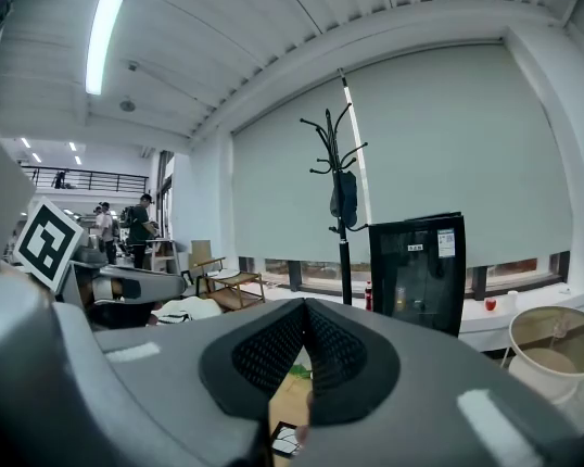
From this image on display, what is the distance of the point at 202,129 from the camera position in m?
2.033

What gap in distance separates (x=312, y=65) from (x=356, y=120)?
28.43 inches

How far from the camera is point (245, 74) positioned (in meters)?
1.309

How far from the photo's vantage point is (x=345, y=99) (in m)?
1.097

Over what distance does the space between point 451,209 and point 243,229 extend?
1.991m

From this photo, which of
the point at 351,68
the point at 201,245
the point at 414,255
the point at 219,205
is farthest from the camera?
the point at 201,245

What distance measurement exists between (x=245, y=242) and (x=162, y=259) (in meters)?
1.635

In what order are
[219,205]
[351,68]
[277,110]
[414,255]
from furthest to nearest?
[219,205] > [277,110] > [351,68] > [414,255]

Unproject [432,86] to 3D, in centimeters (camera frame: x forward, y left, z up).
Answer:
(67.6, -102.6, 107.6)

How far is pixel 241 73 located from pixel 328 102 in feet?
3.451

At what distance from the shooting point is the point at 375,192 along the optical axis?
1.072 m

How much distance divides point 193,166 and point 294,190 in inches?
78.47

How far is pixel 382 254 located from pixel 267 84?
1.858 meters

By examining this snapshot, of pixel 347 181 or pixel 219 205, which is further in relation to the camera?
pixel 219 205

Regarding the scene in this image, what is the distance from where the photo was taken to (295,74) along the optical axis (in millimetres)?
1170

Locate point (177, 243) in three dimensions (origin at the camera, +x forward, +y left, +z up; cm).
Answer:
(298.4, 228.4, -24.0)

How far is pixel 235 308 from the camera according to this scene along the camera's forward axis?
124.5cm

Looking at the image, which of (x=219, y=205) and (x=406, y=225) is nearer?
(x=406, y=225)

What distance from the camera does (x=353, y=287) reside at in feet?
4.489

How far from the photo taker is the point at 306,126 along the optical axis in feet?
4.414

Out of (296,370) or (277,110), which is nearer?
(296,370)

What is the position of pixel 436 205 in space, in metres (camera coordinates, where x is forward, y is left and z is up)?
(0.831, -0.941, 0.163)

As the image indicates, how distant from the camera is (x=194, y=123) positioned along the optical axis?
1989 mm
